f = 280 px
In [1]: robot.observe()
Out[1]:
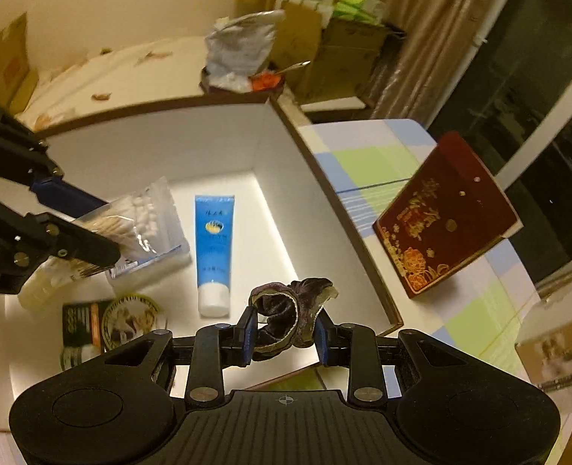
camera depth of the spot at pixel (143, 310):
8.4in
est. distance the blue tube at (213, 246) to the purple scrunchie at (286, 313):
5.7in
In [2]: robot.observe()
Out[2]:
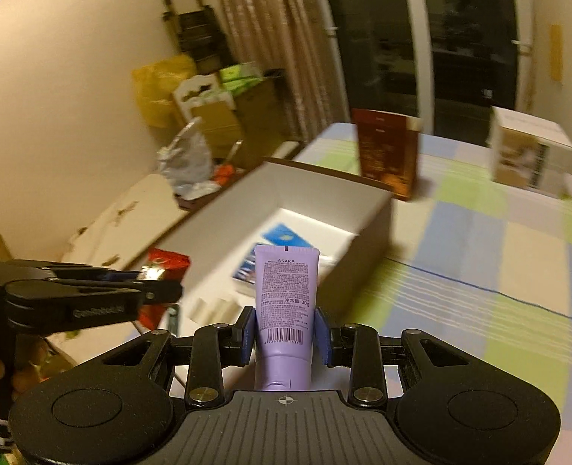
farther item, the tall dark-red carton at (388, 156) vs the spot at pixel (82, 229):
the spot at pixel (82, 229)
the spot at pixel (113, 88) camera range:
47.4in
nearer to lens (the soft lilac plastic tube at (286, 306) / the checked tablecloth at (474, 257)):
the soft lilac plastic tube
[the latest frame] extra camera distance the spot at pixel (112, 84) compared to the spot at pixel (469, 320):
35.2in
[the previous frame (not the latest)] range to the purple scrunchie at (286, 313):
4.5in
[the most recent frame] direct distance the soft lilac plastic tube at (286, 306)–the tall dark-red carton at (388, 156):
15.8in
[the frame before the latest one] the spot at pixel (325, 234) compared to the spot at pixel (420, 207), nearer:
the spot at pixel (325, 234)
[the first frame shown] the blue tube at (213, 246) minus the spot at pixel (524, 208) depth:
-36.1in
